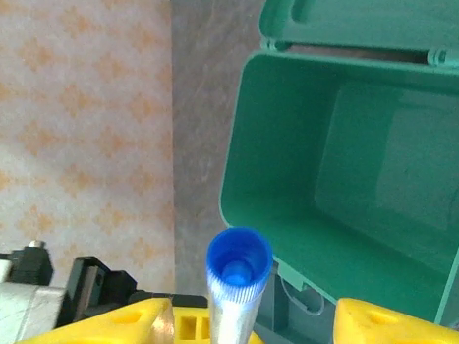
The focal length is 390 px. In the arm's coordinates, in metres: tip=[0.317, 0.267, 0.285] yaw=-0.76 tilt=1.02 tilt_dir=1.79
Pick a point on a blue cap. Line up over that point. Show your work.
Blue cap: pixel (239, 258)
Spot straight below the gripper: (255, 316)
Offset right in the picture: about 0.000 m
Offset up in the picture: about 0.013 m
Picture right, in the arm's axes = (cos(yaw), sin(yaw)) = (cos(-0.76), sin(-0.76)) = (0.725, -0.689)
Picture up, in the arm's axes = (-sin(yaw), cos(yaw)) = (0.689, 0.725)
Move = offset right * picture right + offset up * picture up = 0.000 * (0.725, -0.689) + 0.013 * (0.689, 0.725) = (0.009, 0.009) m
New position = tip + move = (0.317, 0.267) + (0.009, 0.009) = (0.326, 0.276) m
Length of the move = sqrt(0.009^2 + 0.009^2) = 0.013 m
Already lined up (within 0.02 m)? 0.013 < 0.02, so yes
